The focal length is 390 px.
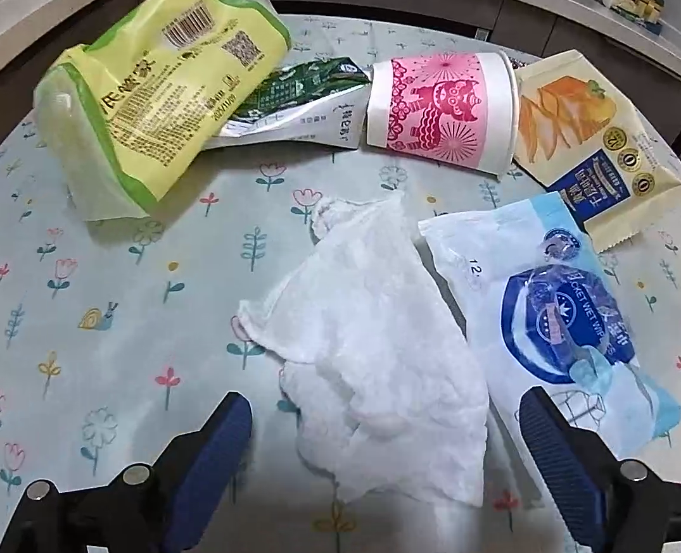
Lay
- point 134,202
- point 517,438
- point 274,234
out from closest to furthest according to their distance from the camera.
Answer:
point 517,438 → point 134,202 → point 274,234

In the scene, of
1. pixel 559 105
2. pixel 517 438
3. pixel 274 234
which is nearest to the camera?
pixel 517 438

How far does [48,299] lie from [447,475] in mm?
196

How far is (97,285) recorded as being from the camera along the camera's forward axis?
0.529 feet

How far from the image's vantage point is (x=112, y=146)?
14.5 cm

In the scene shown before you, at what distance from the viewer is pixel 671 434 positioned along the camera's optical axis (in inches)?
5.06

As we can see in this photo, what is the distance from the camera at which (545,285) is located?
5.67 inches

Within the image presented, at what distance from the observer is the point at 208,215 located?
0.621 ft

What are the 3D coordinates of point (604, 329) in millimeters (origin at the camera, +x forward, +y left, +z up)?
(127, -103, -21)

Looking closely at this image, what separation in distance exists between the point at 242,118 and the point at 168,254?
0.083m

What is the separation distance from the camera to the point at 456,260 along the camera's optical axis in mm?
161

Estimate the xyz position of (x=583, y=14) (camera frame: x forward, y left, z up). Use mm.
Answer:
(517, -451, 519)

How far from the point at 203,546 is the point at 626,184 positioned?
0.876 ft

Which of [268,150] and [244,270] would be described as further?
[268,150]

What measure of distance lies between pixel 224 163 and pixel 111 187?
3.06 inches

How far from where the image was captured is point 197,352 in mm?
147

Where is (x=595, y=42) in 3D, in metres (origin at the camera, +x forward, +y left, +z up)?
(0.567, -0.507, 0.494)

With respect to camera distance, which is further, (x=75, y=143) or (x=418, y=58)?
(x=418, y=58)

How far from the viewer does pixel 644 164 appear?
0.167m

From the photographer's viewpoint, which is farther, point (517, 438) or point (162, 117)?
point (162, 117)

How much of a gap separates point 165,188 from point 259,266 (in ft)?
0.190

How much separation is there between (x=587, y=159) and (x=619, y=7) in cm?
94.4

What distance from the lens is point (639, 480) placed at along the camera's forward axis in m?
0.056
